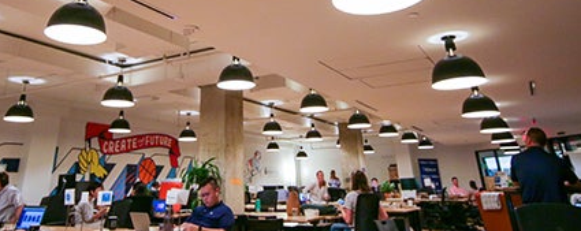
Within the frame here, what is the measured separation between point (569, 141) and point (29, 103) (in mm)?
15564

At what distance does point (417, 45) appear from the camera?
4.54 m

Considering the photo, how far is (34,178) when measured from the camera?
26.5 ft

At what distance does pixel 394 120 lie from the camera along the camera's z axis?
953cm

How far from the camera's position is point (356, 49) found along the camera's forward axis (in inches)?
179

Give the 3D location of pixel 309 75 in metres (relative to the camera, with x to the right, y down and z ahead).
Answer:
(0.23, -0.55, 5.45)

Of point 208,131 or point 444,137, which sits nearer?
point 208,131

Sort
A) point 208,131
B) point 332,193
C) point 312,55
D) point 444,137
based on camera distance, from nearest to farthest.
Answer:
point 312,55
point 208,131
point 332,193
point 444,137

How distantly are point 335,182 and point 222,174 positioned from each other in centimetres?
602

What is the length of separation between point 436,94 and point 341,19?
3.92 meters

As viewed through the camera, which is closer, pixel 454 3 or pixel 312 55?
pixel 454 3

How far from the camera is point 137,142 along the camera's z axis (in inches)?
416

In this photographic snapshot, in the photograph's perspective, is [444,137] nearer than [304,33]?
No

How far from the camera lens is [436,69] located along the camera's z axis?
3721 mm

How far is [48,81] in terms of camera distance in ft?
22.2

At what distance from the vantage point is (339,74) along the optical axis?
18.0 feet

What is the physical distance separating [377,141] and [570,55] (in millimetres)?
12850

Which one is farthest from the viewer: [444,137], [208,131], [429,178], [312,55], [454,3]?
[429,178]

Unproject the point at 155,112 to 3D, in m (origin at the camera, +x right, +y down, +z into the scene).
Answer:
(-3.93, -0.06, 10.19)

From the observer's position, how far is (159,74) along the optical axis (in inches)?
256

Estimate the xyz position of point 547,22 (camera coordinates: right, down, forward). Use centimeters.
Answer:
(249, -89, 405)

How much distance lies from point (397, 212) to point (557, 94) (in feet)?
11.7

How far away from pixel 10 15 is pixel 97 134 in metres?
5.88
